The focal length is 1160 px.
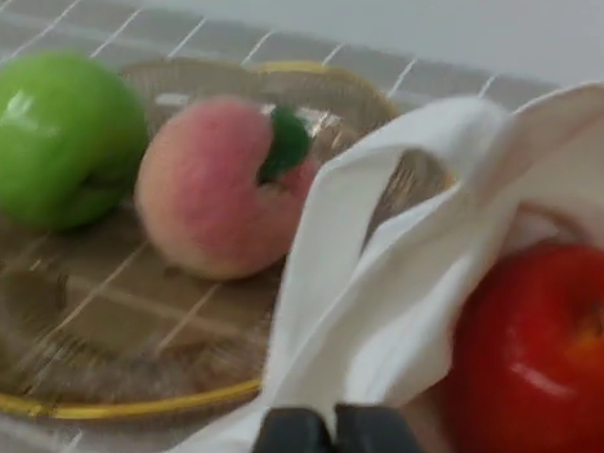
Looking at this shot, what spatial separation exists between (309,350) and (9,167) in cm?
17.9

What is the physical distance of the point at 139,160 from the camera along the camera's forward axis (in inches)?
19.28

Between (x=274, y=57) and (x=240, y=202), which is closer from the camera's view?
(x=240, y=202)

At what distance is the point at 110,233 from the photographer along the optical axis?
1.616 ft

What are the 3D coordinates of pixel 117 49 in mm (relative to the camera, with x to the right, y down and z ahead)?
(-95, -92, 598)

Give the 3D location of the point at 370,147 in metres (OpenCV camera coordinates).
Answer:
(0.020, -0.024, 0.347)

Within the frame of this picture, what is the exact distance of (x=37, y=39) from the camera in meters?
0.604

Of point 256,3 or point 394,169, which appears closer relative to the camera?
point 394,169

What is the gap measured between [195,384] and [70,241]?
104mm

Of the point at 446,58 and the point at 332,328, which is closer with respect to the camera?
the point at 332,328

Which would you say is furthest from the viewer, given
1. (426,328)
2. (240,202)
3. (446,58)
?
(446,58)

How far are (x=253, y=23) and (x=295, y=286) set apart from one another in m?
0.333

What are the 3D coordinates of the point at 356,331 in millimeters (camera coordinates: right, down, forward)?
(15, 30, 332)

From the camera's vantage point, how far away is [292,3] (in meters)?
0.651

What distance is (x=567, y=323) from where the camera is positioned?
34.0 centimetres

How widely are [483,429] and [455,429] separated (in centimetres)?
1.1

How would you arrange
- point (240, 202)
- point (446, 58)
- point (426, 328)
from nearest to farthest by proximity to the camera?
point (426, 328) → point (240, 202) → point (446, 58)

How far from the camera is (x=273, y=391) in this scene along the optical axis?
34.2cm

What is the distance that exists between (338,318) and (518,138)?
7.3 cm

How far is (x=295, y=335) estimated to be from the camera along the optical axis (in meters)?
0.351

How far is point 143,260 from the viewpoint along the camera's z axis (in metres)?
0.477

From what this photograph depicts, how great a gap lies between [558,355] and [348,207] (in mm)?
76

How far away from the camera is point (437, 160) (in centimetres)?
33.0
